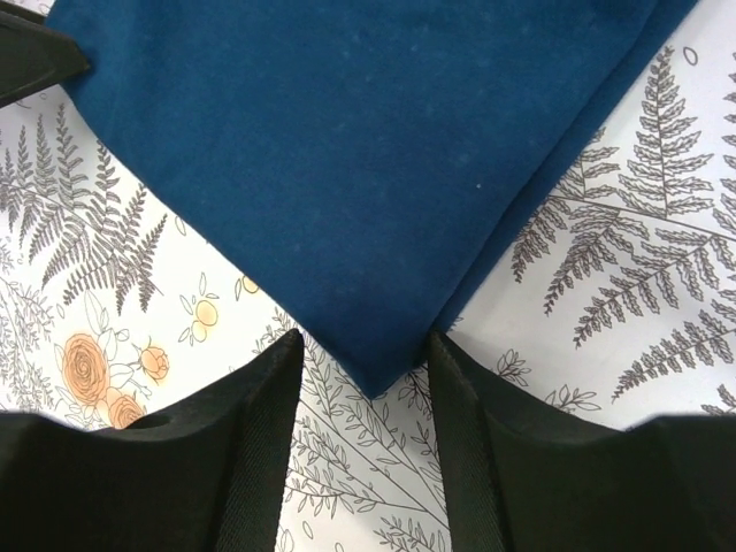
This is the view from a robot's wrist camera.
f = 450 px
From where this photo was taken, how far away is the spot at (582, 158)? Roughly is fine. About 13 cm from the camera.
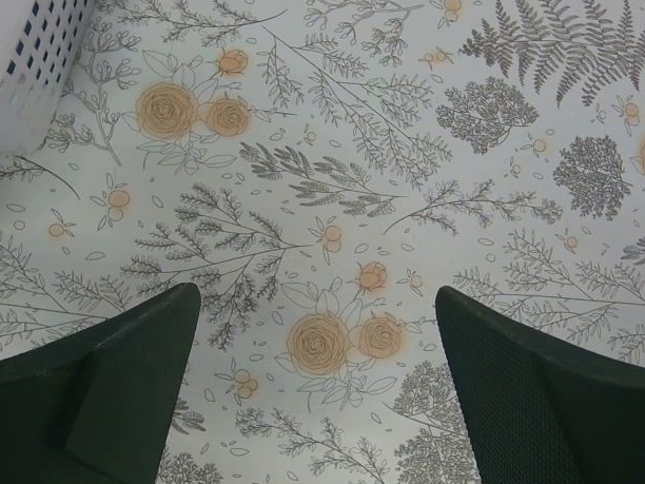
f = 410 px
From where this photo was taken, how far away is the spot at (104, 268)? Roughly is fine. About 26 cm from the camera.
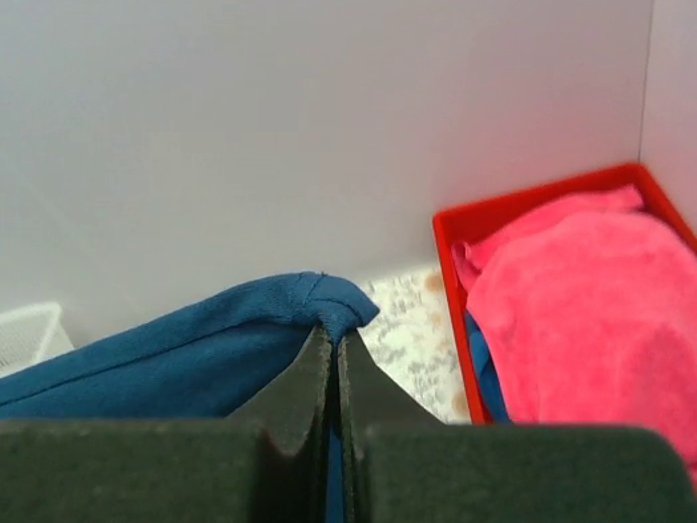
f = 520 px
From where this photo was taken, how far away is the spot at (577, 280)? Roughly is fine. About 60 cm from the camera.
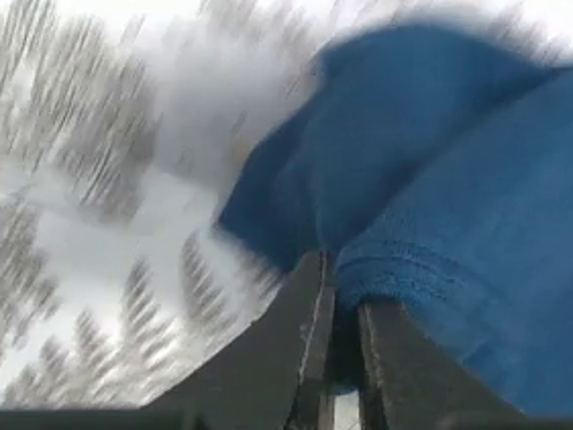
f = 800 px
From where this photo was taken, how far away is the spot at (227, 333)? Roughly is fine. About 25 cm from the camera.
